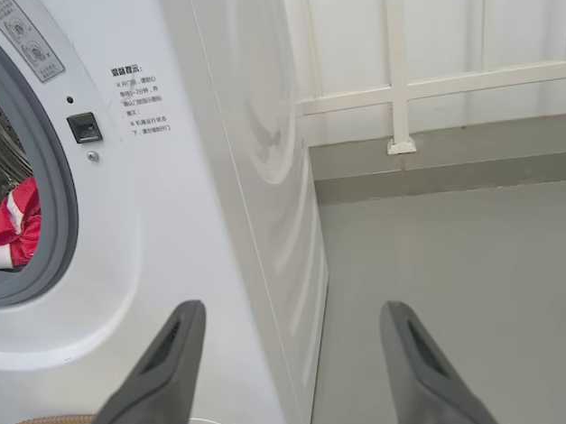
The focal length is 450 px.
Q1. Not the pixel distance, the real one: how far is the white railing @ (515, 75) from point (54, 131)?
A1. roughly 43 in

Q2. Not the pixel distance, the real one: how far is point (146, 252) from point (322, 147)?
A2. roughly 41 in

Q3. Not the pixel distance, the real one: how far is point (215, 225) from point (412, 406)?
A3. roughly 11 in

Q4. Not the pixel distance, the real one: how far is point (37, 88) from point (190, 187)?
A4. roughly 5 in

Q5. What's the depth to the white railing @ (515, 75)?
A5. Around 44 in.

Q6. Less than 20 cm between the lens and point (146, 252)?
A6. no

